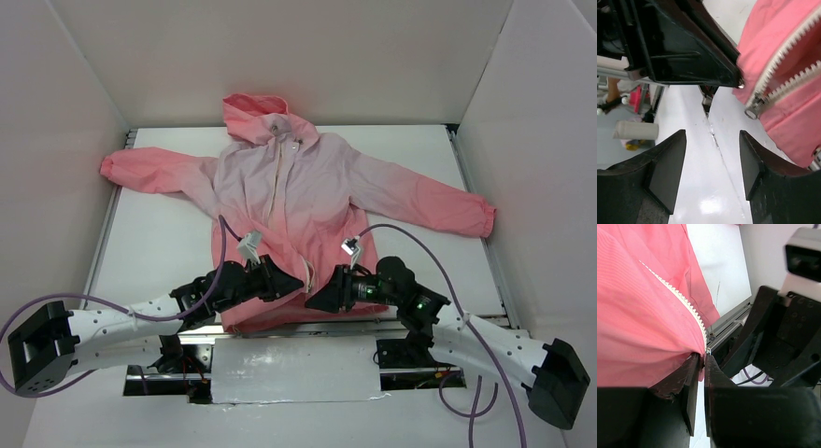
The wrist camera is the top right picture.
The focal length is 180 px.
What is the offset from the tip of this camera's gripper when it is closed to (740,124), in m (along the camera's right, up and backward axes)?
(0.056, -0.006, -0.195)

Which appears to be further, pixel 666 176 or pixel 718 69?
pixel 718 69

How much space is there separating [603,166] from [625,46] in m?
2.21

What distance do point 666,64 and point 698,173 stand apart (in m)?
0.37

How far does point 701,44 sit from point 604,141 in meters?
2.28

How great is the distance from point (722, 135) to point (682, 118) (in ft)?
0.85

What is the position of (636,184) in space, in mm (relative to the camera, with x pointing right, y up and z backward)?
(-24, -25, -63)

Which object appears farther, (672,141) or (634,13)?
(634,13)

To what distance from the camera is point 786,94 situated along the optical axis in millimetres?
115

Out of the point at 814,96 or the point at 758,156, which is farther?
the point at 814,96

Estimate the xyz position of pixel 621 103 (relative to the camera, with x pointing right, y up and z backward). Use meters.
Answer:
(-0.660, 0.069, -1.416)

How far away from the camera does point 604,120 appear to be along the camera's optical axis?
2.15 meters

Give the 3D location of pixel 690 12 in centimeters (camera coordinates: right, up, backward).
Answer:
(-1.4, 7.9, -14.4)

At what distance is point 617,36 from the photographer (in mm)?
196

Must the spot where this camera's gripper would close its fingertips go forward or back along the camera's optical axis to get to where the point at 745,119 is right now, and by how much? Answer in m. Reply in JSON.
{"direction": "forward", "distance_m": 0.182}

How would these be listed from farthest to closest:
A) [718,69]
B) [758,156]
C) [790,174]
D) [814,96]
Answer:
[718,69] > [814,96] > [758,156] > [790,174]

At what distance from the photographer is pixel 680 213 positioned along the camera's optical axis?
0.55m

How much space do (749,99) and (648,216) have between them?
91 millimetres

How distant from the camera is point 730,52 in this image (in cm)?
13.3

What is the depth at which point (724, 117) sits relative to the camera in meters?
0.40

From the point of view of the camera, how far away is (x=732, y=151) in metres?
0.36

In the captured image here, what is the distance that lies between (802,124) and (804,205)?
85mm

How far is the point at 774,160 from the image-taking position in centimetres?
8.3

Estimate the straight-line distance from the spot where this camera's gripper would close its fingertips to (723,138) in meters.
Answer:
0.25

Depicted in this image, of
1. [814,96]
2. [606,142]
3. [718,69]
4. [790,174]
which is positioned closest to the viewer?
[790,174]

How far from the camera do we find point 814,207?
36mm

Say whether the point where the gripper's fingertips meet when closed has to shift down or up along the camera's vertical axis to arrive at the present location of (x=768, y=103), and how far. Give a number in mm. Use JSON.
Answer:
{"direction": "up", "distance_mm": 24}
